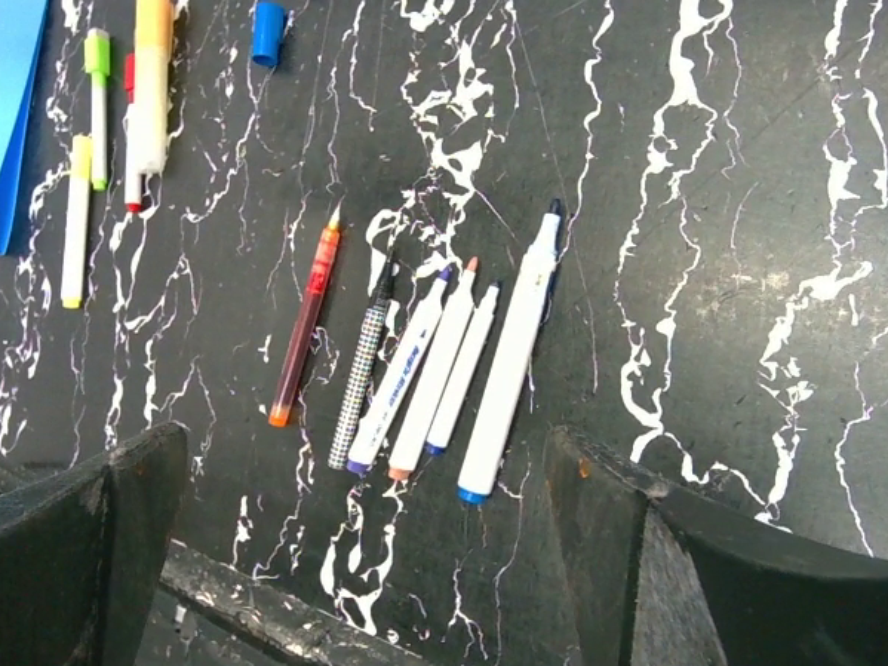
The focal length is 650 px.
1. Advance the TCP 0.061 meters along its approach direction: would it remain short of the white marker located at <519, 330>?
Yes.
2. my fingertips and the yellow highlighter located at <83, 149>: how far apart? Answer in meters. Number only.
0.409
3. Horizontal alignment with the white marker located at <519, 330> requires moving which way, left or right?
right
